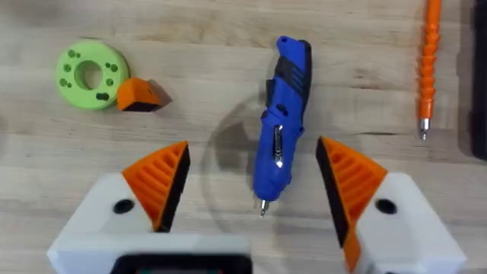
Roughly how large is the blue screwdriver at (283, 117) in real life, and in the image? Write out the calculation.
True size ≈ 20.1 cm
Edge pixels: (271, 201), (295, 39)
Size in the image = √((295 - 271)² + (201 - 39)²) = 164 px
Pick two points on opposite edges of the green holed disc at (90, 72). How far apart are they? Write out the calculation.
True size ≈ 8.7 cm
Edge pixels: (73, 103), (106, 45)
Size in the image = √((106 - 73)² + (103 - 45)²) = 67 px
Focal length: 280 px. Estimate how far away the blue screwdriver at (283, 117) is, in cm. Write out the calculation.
Distance = focal length · true size / size in the image = 280 · 20.1 / 164 = 34.3 cm
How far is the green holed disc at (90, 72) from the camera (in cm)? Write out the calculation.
Distance = focal length · true size / size in the image = 280 · 8.7 / 67 = 36.4 cm
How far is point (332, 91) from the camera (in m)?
0.377
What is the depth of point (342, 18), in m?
0.372
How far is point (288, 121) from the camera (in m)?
0.338
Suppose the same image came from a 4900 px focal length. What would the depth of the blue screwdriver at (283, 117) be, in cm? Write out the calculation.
Distance = focal length · true size / size in the image = 4900 · 20.1 / 164 = 600.5 cm
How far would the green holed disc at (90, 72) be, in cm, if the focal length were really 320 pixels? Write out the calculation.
Distance = focal length · true size / size in the image = 320 · 8.7 / 67 = 41.6 cm
